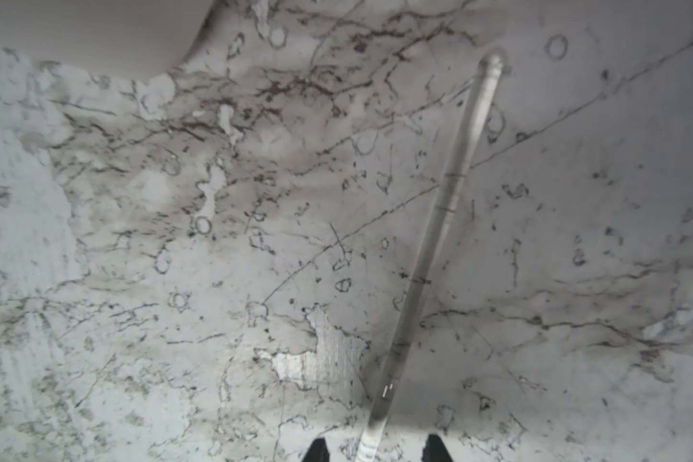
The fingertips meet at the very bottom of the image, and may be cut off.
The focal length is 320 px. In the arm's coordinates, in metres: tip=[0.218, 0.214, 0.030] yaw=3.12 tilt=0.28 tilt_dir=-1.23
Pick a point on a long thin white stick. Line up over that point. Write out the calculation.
Long thin white stick: at (441, 198)
Where the gripper would land: (372, 416)
Offset right in the image: about 0.020 m
Offset up in the image: about 0.070 m
Image right, in the arm's axes = (cos(yaw), sin(yaw)) = (cos(3.12), sin(3.12)) = (-1.000, 0.022)
Image up, in the arm's axes = (-sin(yaw), cos(yaw)) = (-0.022, -1.000)
Move = offset right * image right + offset up * image up = 0.020 * (-1.000, 0.022) + 0.070 * (-0.022, -1.000) = (-0.022, -0.070) m
Goal = tip + move = (0.218, 0.214) + (-0.022, -0.070) = (0.196, 0.144) m
Length of the move = sqrt((-0.022)^2 + (-0.070)^2) = 0.073 m
Already lined up (within 0.02 m)? 0.073 >= 0.02, so no
